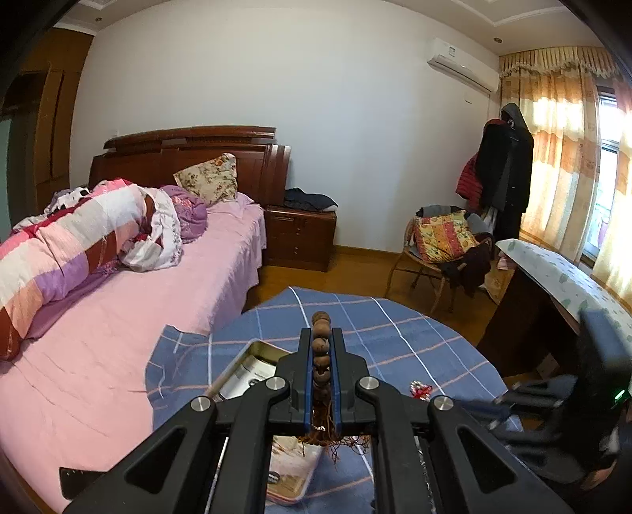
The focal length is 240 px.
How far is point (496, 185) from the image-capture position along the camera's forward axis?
4.645 ft

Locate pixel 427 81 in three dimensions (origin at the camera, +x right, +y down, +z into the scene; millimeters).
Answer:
(1024, -1804, 1584)

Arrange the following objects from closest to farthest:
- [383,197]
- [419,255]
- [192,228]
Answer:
1. [192,228]
2. [419,255]
3. [383,197]

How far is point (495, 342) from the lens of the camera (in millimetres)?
1146

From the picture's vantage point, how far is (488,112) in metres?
1.69

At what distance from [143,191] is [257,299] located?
3.060 ft

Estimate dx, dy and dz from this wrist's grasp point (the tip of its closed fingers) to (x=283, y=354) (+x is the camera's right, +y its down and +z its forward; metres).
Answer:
(-0.052, 0.084, 0.212)

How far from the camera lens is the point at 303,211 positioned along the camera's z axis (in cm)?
177.0

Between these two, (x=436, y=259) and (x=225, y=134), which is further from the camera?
(x=225, y=134)

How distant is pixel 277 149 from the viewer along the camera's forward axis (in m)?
1.67

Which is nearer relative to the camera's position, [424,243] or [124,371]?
[124,371]

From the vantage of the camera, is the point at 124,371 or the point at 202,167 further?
the point at 202,167

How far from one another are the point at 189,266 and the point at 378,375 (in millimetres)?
807

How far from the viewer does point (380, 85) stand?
63.56 inches

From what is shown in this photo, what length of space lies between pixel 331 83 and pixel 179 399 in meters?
2.23

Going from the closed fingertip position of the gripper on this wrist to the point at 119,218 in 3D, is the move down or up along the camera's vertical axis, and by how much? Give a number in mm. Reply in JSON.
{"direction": "up", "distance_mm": 234}

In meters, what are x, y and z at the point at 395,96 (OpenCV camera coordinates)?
(0.690, -1.572, 1.665)

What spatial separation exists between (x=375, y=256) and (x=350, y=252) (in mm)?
257

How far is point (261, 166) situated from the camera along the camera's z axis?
1.68 metres

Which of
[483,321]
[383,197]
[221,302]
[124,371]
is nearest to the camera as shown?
[124,371]

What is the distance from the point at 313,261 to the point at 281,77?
1.61m

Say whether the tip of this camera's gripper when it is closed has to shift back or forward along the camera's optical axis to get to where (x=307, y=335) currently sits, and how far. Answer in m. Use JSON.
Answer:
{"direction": "back", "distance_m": 0.023}

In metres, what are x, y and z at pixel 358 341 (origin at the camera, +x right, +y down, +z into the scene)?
(0.076, 0.128, 0.444)

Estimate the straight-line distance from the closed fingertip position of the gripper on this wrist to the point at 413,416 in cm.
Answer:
7.4

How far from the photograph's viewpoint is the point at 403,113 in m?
1.74

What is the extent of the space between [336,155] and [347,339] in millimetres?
1841

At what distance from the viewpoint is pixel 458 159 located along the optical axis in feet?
6.38
